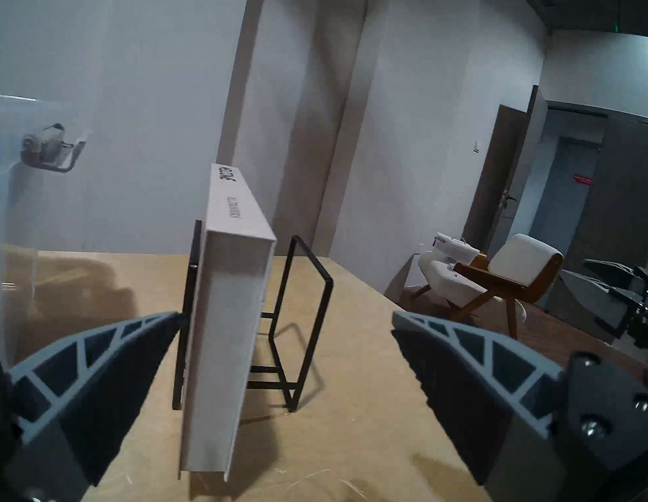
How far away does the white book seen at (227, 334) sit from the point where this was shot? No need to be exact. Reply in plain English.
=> Looks like 0.15 m.
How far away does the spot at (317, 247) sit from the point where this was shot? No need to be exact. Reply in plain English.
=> Looks like 2.04 m.
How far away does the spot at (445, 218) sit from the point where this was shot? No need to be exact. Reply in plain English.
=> Looks like 2.99 m.
